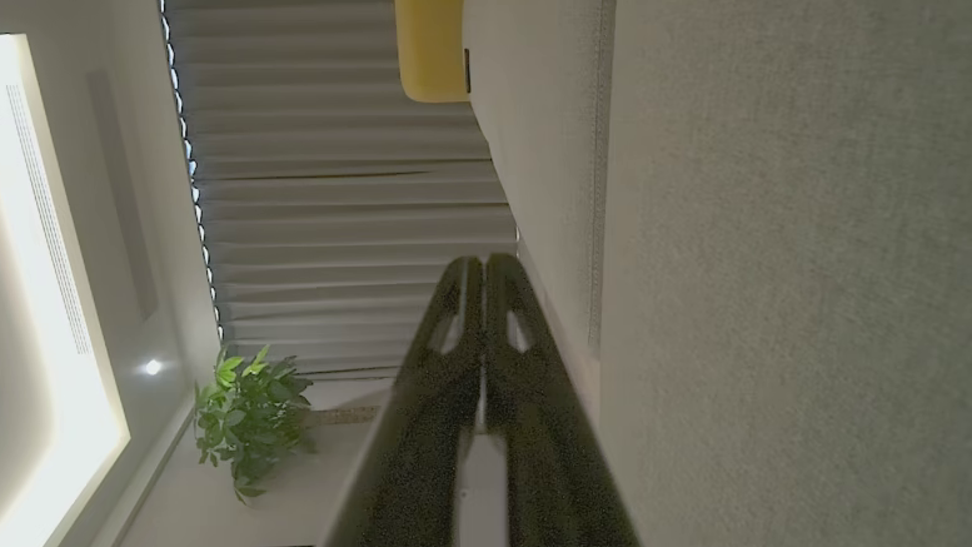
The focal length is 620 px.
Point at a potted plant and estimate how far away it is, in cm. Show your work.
Location: (252, 414)
Edge pixels: (251, 360), (256, 496)
Span in the image = √((256 - 251)² + (496 - 360)²) = 136 px
Real span ≈ 74.9 cm
Distance from the camera = focal length × real span / span in the image = 620 × 74.9 / 136 = 341.5 cm
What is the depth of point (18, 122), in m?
2.758
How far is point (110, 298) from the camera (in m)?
3.401
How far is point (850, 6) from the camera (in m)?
0.165
